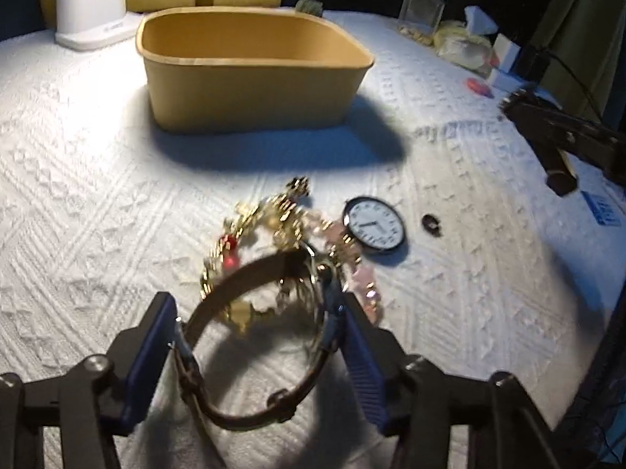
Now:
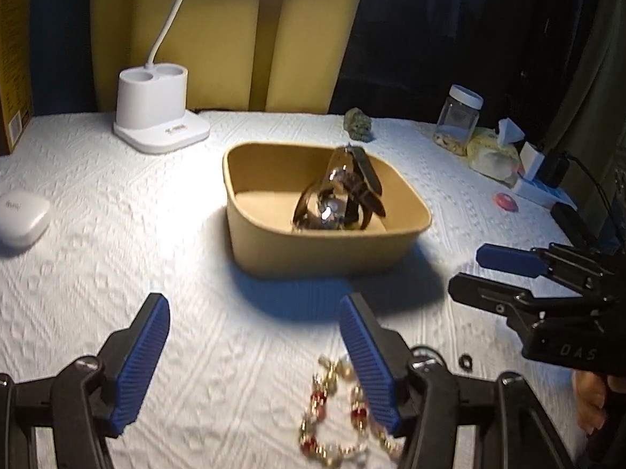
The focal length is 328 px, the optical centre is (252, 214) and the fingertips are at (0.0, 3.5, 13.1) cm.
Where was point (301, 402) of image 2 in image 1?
[208, 252]
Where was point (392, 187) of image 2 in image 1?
[332, 42]
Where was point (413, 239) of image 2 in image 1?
[358, 90]
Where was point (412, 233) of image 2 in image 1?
[349, 70]
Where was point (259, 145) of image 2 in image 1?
[182, 14]
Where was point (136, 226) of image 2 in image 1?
[61, 106]
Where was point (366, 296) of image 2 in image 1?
[304, 150]
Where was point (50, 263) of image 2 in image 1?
out of view
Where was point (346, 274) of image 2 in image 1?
[281, 126]
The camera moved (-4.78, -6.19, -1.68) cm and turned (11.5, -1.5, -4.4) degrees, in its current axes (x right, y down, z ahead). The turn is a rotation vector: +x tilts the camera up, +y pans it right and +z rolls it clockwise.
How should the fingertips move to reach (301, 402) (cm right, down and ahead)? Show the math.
Same point in image 1: (208, 252)
Lens distortion: too large to triangulate
Estimated depth ≈ 16.8 cm
Right of the camera ≈ 2.9 cm
Down from the camera ≈ 11.0 cm
From the fingertips = (right, down, depth) - fingertips = (2.9, 11.0, 16.8) - (0.0, 3.5, 13.1) = (2.9, 7.5, 3.7) cm
Between the fingers? no
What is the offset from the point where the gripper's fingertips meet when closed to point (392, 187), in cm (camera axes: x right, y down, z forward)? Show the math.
Same point in image 1: (332, 42)
Lens distortion: too large to triangulate
Estimated depth ≈ 29.2 cm
Right of the camera ≈ 13.4 cm
Down from the camera ≈ -2.6 cm
From the fingertips = (right, down, depth) - fingertips = (13.4, -2.6, 29.2) - (0.0, 3.5, 13.1) = (13.4, -6.1, 16.1) cm
Between the fingers? no
